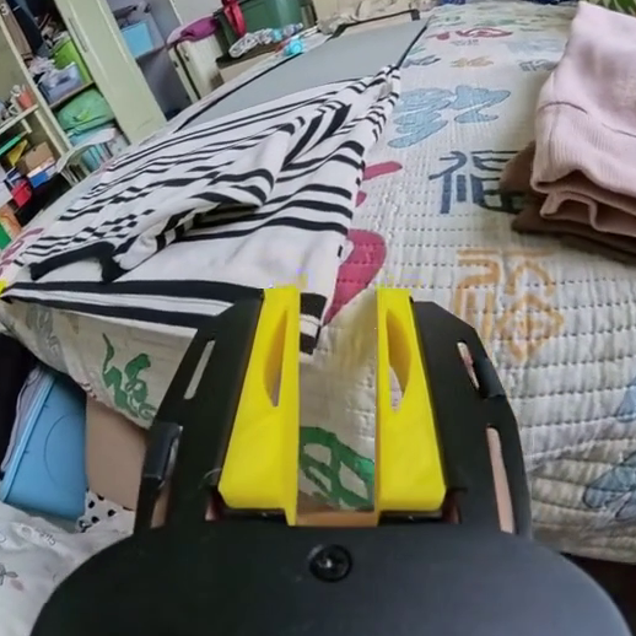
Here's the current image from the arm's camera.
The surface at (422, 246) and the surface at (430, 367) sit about 11.8 centimeters from each other.
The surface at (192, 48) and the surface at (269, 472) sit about 257.1 centimeters from each other.
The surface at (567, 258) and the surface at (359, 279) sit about 11.3 centimeters from each other.
